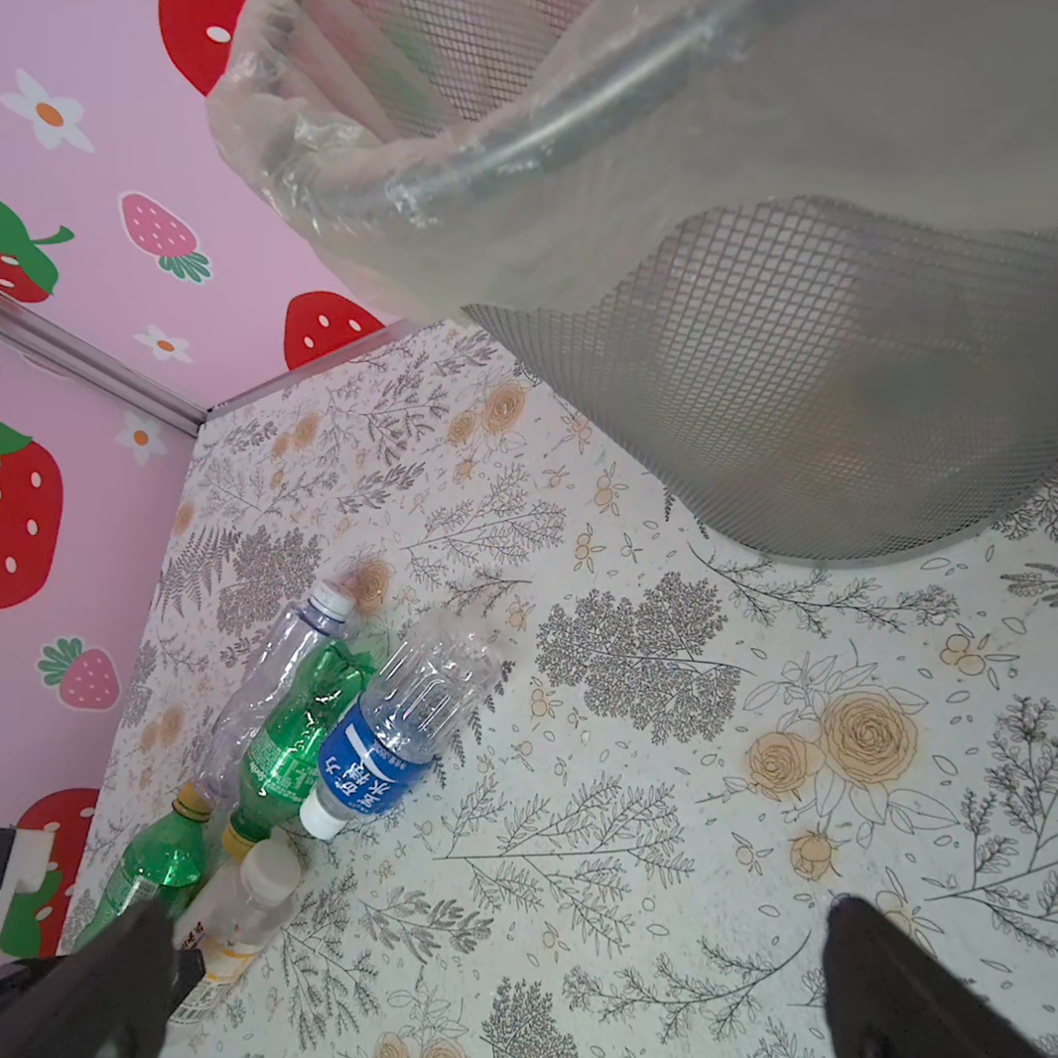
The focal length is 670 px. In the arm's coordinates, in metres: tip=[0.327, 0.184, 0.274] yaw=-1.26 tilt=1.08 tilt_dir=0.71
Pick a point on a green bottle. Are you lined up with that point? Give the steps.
Green bottle: pixel (281, 759)
Spot straight below the gripper: (856, 934)
Offset right in the picture ≈ -0.330 m
Offset up in the picture ≈ 0.103 m
Picture right, in the arm's axes = (cos(yaw), sin(yaw)) = (cos(-1.26), sin(-1.26)) = (0.306, -0.952)
Picture up, in the arm's axes = (-sin(yaw), cos(yaw)) = (0.952, 0.306)
Move = offset right × picture right + offset up × picture up = -0.330 × (0.306, -0.952) + 0.103 × (0.952, 0.306) = (-0.003, 0.346) m
New position = tip + move = (0.327, 0.184) + (-0.003, 0.346) = (0.324, 0.530) m
Distance to move = √((-0.003)² + 0.346²) = 0.346 m
Lined up (within 0.02 m)? 0.346 ≥ 0.02, so no
